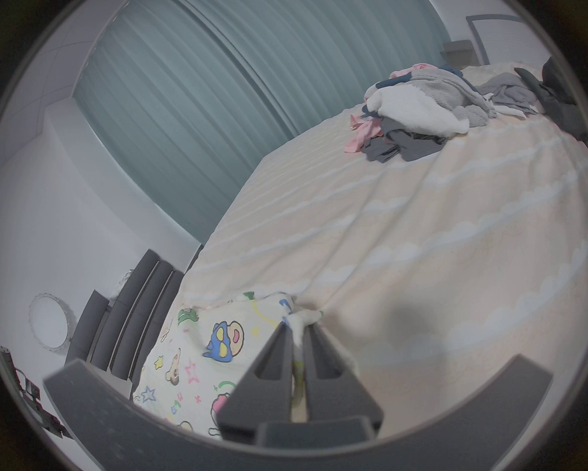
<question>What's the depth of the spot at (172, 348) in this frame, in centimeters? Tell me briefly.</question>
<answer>Roughly 13.8 cm from the viewpoint.</answer>
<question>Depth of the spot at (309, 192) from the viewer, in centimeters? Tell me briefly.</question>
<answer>Maybe 29.0 cm.</answer>
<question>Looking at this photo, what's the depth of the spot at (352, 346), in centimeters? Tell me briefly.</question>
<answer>Depth: 9.5 cm.</answer>
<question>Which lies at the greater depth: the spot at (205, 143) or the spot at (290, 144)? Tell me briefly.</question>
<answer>The spot at (205, 143) is further.</answer>
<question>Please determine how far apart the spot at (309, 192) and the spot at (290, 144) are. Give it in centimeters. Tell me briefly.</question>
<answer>~70.2 cm</answer>
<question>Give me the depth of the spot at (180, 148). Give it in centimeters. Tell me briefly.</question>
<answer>Depth: 110.3 cm.</answer>
